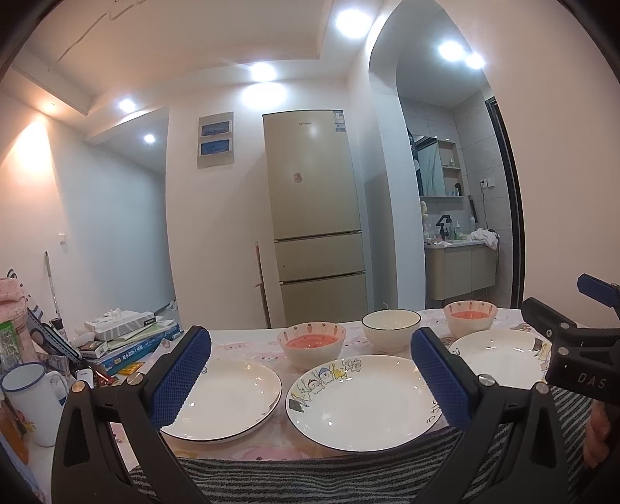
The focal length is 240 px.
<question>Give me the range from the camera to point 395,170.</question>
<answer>Approximately 147 cm.</answer>
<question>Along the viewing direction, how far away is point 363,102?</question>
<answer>Depth: 156 cm.</answer>
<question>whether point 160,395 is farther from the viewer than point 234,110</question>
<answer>No</answer>
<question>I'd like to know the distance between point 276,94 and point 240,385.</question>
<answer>Looks like 220 cm.</answer>
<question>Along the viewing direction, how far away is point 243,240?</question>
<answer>About 181 cm.</answer>
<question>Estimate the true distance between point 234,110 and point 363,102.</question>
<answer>I get 110 cm.</answer>
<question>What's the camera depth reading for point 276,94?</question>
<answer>About 175 cm from the camera.</answer>
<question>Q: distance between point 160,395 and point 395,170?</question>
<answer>Somewhere around 168 cm.</answer>
